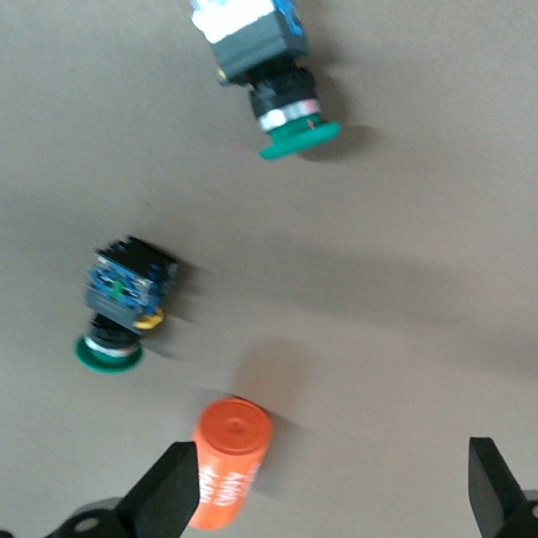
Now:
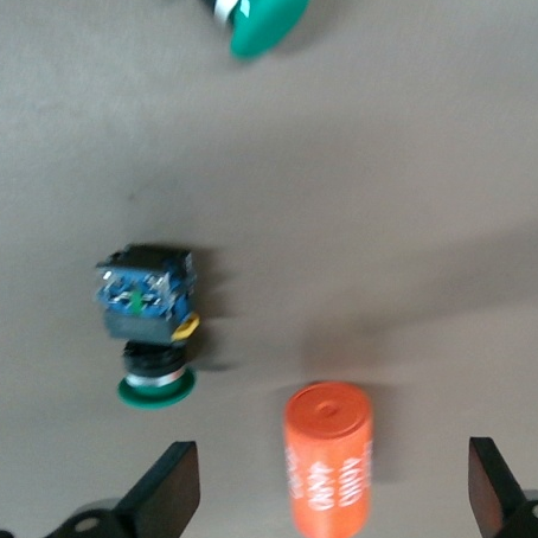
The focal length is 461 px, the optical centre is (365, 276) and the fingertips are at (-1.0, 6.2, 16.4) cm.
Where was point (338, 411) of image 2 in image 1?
[243, 431]
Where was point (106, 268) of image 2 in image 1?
[102, 255]
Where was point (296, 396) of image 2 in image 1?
[216, 404]
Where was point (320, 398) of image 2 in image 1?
[234, 414]
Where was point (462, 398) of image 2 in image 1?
[343, 456]
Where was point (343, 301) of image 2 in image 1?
[281, 347]
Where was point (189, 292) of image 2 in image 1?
[163, 292]
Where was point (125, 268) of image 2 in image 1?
[117, 263]
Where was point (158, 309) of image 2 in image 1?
[131, 302]
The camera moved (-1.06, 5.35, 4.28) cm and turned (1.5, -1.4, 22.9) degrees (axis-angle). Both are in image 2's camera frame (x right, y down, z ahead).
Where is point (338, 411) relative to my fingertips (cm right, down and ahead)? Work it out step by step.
In image 1: (243, 431)
Lens distortion: small
Corrected for the turn = (243, 431) rotated by (-1.5, 1.4, -22.9) degrees = (326, 477)
Shift in y = 477 - 411 = 66 px
Pixels from centre = 477 - 276 = 201 px
Depth = (focal length * move down - pixels from centre * move ahead) / shift = (461 * 5.35 - 201 * 4.28) / 66 = (2466.35 - 860.28) / 66 = 1606.07 / 66 = 24.3 cm
Right of the camera = (x - centre x) * depth / focal length = (338 - 365) * 24.3 / 461 = -1.4 cm
Down from the camera = (y - centre y) * depth / focal length = (411 - 276) * 24.3 / 461 = 7.1 cm
Offset = (right, down, depth) - fingertips = (-1.4, 7.1, 24.3) - (-1.0, 6.2, 16.4) = (-0.4, 0.9, 7.9) cm
If I closed now, would that point be between the fingertips? no
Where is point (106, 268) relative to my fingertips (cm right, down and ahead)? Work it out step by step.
In image 1: (102, 255)
Lens distortion: small
Corrected for the turn = (102, 255) rotated by (-1.5, 1.4, -22.9) degrees = (131, 368)
Shift in y = 368 - 268 = 100 px
Pixels from centre = 368 - 276 = 92 px
Depth = (focal length * move down - pixels from centre * move ahead) / shift = (461 * 5.35 - 92 * 4.28) / 100 = (2466.35 - 393.76) / 100 = 2072.59 / 100 = 20.7 cm
Right of the camera = (x - centre x) * depth / focal length = (106 - 365) * 20.7 / 461 = -11.6 cm
Down from the camera = (y - centre y) * depth / focal length = (268 - 276) * 20.7 / 461 = -0.4 cm
Offset = (right, down, depth) - fingertips = (-11.6, -0.4, 20.7) - (-1.0, 6.2, 16.4) = (-10.6, -6.6, 4.3) cm
If I closed now, would that point be between the fingertips? no
